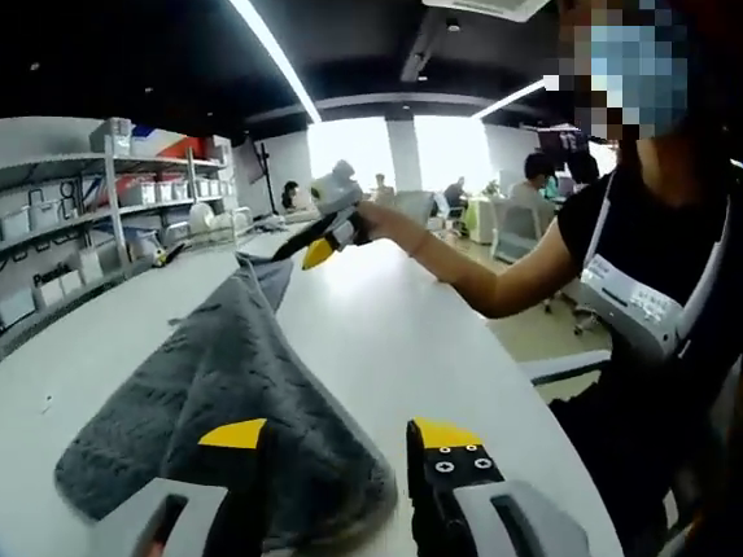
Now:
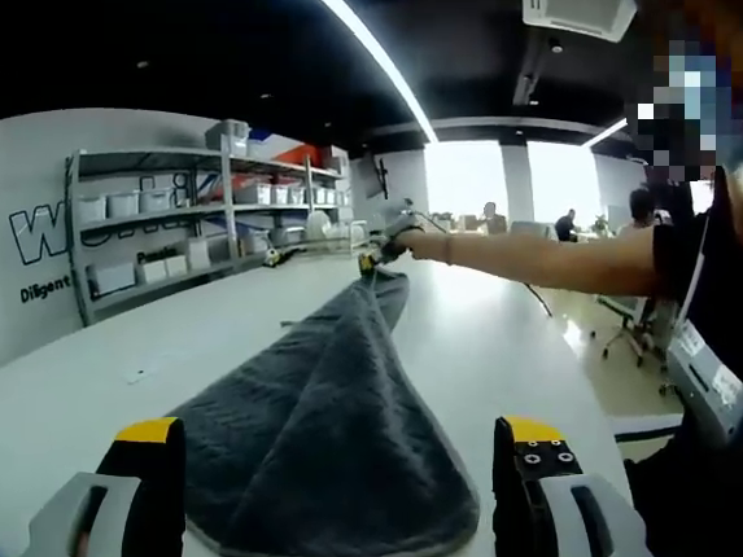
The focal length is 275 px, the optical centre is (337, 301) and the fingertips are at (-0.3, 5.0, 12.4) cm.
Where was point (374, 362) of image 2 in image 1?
[256, 343]
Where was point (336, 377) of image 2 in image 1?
[222, 365]
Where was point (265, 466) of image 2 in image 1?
[165, 469]
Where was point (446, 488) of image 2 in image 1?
[351, 462]
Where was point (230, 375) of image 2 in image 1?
[126, 383]
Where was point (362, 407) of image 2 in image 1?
[250, 391]
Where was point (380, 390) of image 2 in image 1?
[266, 371]
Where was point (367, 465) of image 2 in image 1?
[264, 451]
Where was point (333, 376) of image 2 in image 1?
[219, 364]
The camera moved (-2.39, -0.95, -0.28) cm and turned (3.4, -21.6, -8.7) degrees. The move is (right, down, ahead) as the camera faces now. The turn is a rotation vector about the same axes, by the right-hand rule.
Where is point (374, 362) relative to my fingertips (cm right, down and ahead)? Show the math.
In image 1: (256, 343)
Lens distortion: too large to triangulate
Estimated depth ≈ 31.2 cm
Right of the camera = (x - centre x) * depth / focal length = (374 - 337) * 31.2 / 275 = 4.2 cm
Down from the camera = (y - centre y) * depth / focal length = (362 - 301) * 31.2 / 275 = 6.9 cm
From the fingertips = (right, down, depth) - fingertips = (4.2, 6.9, 31.2) - (-0.3, 5.0, 12.4) = (4.5, 1.9, 18.8) cm
Between the fingers? no
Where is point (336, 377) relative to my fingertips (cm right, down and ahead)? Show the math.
In image 1: (222, 365)
Lens distortion: too large to triangulate
Estimated depth ≈ 29.6 cm
Right of the camera ≈ -0.1 cm
Down from the camera ≈ 8.4 cm
From the fingertips = (right, down, depth) - fingertips = (-0.1, 8.4, 29.6) - (-0.3, 5.0, 12.4) = (0.2, 3.4, 17.2) cm
Between the fingers? no
